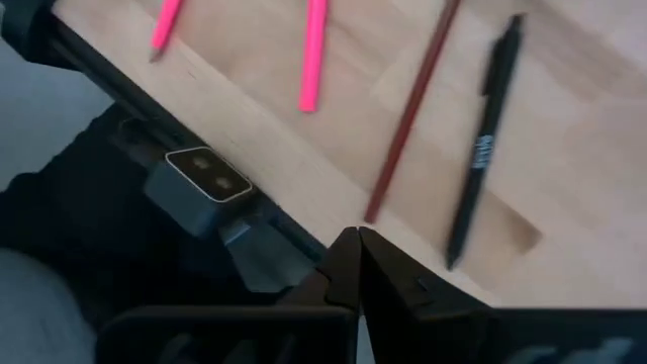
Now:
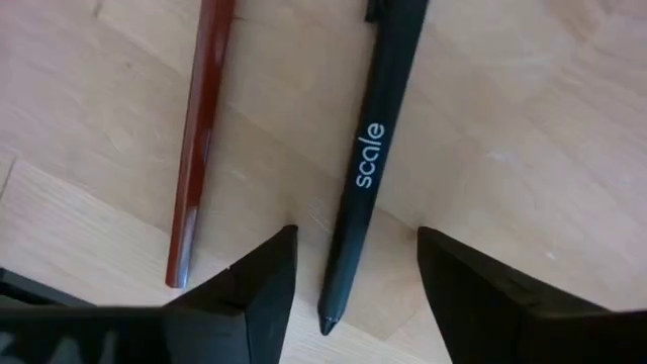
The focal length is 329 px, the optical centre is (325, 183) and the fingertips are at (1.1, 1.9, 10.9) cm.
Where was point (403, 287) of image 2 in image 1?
[506, 244]
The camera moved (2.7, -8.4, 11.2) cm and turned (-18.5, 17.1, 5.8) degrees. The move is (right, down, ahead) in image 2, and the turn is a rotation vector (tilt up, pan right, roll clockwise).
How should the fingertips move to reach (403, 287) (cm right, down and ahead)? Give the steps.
In image 1: (506, 244)
Lens distortion: small
With the camera's turn undone = (506, 244) rotated by (18.5, -17.1, -5.8) degrees = (392, 123)
Shift in y = 123 - 287 = -164 px
Pixels from centre = 123 - 183 = -60 px
Depth = (focal length * move down - pixels from centre * move ahead) / shift = (329 * (-8.4) - (-60) * 11.2) / (-164) = (-2763.6 - (-672)) / (-164) = -2091.6 / (-164) = 12.8 cm
Right of the camera = (x - centre x) * depth / focal length = (403 - 325) * 12.8 / 329 = 3.0 cm
Down from the camera = (y - centre y) * depth / focal length = (287 - 183) * 12.8 / 329 = 4.0 cm
From the fingertips = (right, down, depth) - fingertips = (3.0, 4.0, 12.8) - (1.1, 1.9, 10.9) = (1.9, 2.1, 1.9) cm
Would the fingertips close on that exact spot? no
